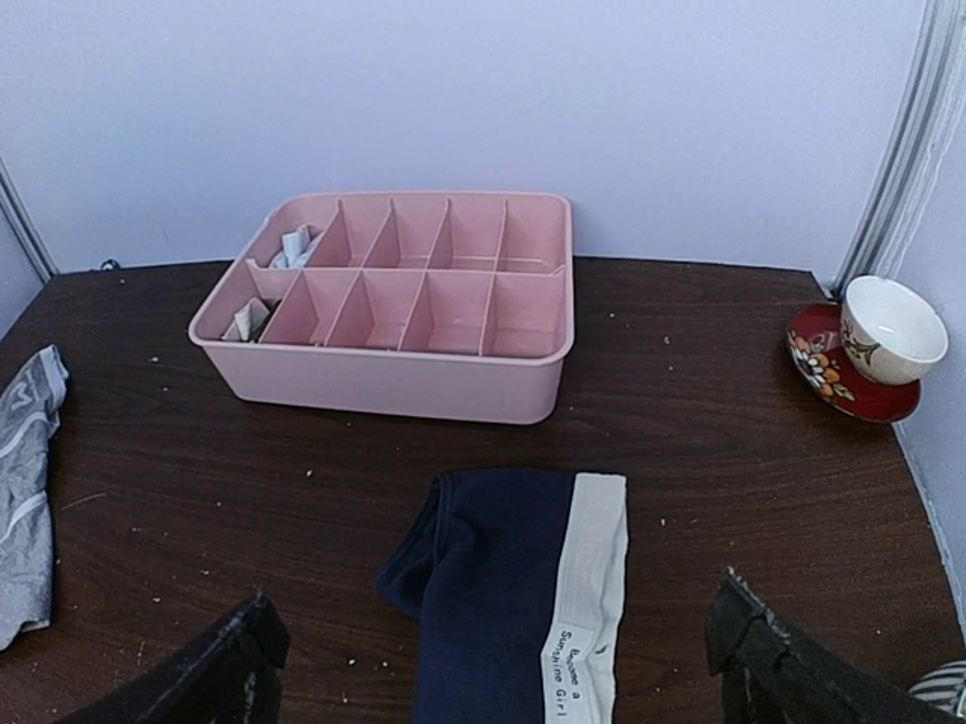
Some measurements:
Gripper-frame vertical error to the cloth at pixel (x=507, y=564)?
14.1 cm down
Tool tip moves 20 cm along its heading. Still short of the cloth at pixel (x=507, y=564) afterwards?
no
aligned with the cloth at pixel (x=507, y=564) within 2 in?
no
